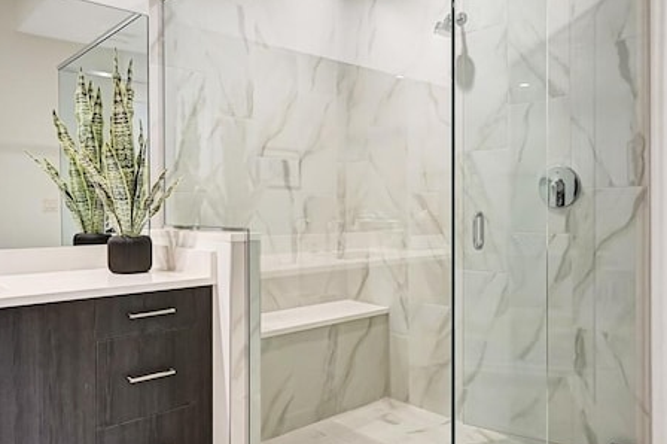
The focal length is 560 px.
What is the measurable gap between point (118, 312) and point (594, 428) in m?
1.87

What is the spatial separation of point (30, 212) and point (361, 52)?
1.48 metres

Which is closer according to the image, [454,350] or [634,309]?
[454,350]

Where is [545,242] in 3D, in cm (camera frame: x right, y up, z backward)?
(67, -6, -177)

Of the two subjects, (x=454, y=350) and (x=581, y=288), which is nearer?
(x=454, y=350)

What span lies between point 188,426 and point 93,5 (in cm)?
181

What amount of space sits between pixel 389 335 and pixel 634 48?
4.79 ft

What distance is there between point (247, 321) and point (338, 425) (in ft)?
1.71

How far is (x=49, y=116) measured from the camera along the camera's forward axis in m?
2.28

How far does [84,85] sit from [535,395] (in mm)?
2126

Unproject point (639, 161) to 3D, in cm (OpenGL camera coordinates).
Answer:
(118, 23, -218)

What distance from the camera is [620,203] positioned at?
87.6 inches

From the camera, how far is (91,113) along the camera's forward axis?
2.38 meters

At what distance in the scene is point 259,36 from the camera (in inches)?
91.4

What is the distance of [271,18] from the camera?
2312 mm

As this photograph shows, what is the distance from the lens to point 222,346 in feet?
6.99

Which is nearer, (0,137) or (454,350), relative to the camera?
(454,350)

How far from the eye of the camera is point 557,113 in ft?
6.78

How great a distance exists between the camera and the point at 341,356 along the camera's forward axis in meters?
2.18

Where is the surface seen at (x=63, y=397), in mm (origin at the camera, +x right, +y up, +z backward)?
(-861, -556, -1771)

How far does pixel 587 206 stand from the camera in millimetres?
2243
